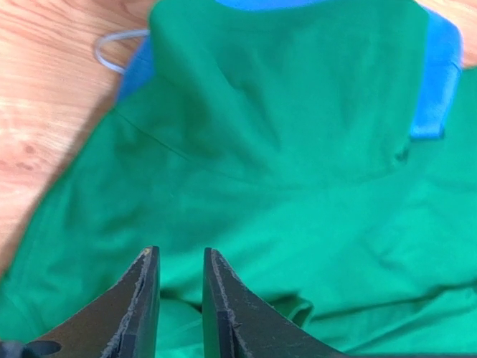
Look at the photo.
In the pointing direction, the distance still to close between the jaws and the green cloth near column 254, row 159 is 96 millimetres.
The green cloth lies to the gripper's right.
